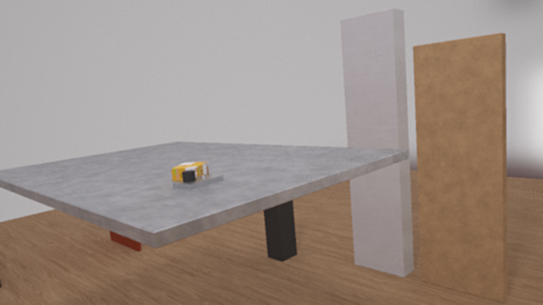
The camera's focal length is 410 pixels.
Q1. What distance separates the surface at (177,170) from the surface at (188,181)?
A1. About 11 centimetres.

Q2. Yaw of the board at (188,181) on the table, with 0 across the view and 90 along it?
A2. About 53°.

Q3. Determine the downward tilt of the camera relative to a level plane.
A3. About 8°.

